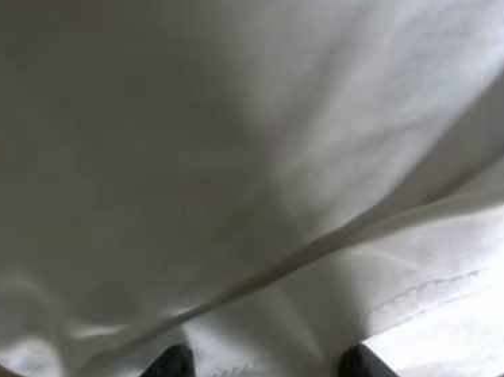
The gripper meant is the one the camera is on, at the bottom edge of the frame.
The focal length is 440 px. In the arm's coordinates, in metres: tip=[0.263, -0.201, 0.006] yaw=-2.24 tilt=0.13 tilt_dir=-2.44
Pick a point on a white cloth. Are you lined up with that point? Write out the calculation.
White cloth: pixel (266, 165)
Going straight down, the gripper lands at: (257, 323)
Gap right in the picture ≈ 0.002 m
Gap up in the picture ≈ 0.040 m
Picture right, in the arm's axes = (cos(yaw), sin(yaw)) = (cos(-2.24), sin(-2.24)) = (-0.620, -0.784)
Picture up, in the arm's axes = (-sin(yaw), cos(yaw)) = (0.784, -0.620)
Move = gap right × picture right + gap up × picture up = 0.002 × (-0.620, -0.784) + 0.040 × (0.784, -0.620) = (0.030, -0.026) m
New position = tip + move = (0.263, -0.201) + (0.030, -0.026) = (0.293, -0.227) m
Length of the move = √(0.030² + (-0.026)²) = 0.040 m
Lined up (within 0.02 m)? 0.040 ≥ 0.02, so no
